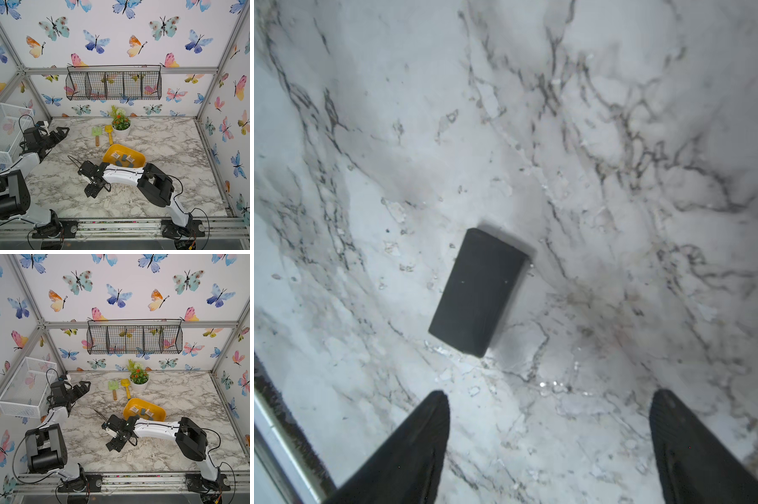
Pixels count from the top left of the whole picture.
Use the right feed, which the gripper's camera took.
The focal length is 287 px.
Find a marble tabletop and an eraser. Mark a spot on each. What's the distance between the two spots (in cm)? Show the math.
Marble tabletop: pixel (707, 125), depth ≈ 10.2 cm
Eraser: pixel (479, 291), depth ≈ 11.2 cm
Offset across the image ≈ 10.1 cm
Depth offset = 11.2 - 10.2 = 1.0 cm
Straight-line distance = sqrt(offset across the image^2 + depth offset^2) = sqrt(10.1^2 + 1.0^2) = 10.1 cm
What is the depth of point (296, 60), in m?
0.120
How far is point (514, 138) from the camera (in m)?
0.112
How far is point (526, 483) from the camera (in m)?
0.131
